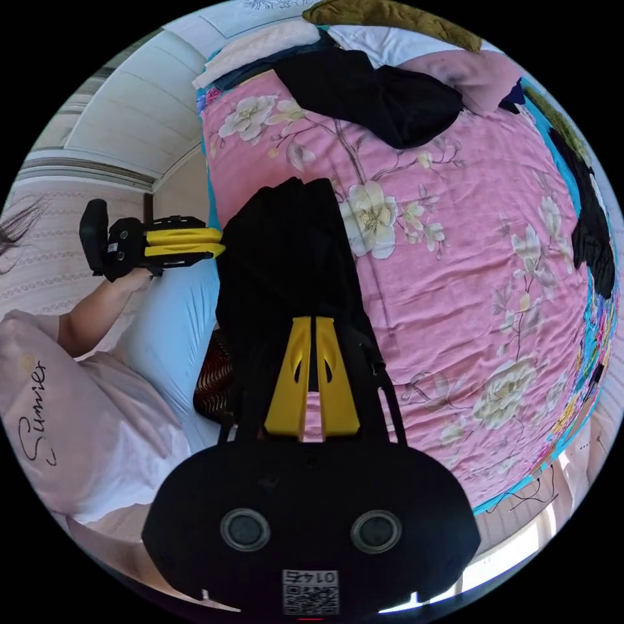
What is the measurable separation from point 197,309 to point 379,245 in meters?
0.34

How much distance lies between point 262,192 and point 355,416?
268 millimetres

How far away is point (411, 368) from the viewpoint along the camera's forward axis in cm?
23.7

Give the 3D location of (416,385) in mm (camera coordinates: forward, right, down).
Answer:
(243, 161, 105)

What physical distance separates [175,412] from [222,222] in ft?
1.31

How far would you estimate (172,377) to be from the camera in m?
0.31

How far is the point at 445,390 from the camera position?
0.24 m

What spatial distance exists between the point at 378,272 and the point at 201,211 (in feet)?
3.82

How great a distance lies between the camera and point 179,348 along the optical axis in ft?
1.02

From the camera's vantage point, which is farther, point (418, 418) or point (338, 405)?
point (418, 418)

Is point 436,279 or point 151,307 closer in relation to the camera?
point 436,279

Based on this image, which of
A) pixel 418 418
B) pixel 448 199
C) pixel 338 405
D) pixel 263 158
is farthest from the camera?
pixel 418 418

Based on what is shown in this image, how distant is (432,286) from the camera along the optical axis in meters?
0.21

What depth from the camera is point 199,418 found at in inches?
14.45

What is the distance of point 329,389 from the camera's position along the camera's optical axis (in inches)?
2.85

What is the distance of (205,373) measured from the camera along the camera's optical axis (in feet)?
1.45

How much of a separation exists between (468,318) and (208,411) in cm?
61.0

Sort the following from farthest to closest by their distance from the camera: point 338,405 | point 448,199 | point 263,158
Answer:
point 263,158, point 448,199, point 338,405

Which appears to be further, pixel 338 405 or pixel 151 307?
pixel 151 307

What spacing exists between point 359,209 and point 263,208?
124 millimetres

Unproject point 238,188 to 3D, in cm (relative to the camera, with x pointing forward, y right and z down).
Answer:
(23.1, -11.8, -20.7)

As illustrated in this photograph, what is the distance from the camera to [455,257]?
0.19m

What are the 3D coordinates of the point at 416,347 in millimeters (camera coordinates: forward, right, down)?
(229, 147, 41)
